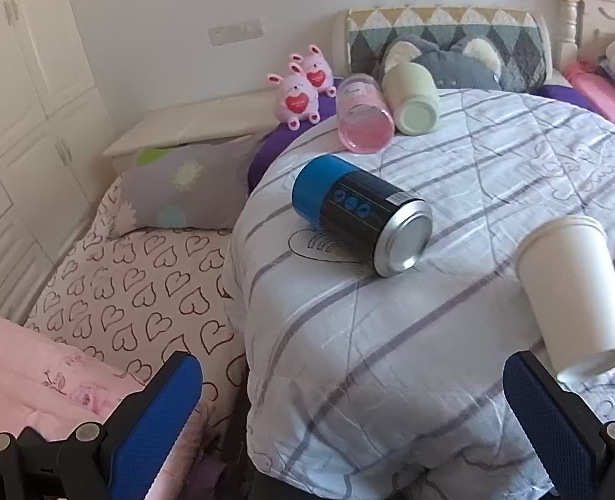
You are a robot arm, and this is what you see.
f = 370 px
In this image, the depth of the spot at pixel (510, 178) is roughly 34.4 cm.
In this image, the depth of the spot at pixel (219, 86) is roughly 155.2 cm.
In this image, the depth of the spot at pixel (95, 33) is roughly 144.4 cm.
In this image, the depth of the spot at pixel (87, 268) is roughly 114.1 cm.
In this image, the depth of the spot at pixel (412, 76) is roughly 44.3 cm.
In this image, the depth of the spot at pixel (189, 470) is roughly 51.3 cm.
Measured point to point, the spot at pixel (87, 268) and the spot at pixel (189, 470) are 90.9 cm apart.
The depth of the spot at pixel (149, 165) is 123.5 cm.
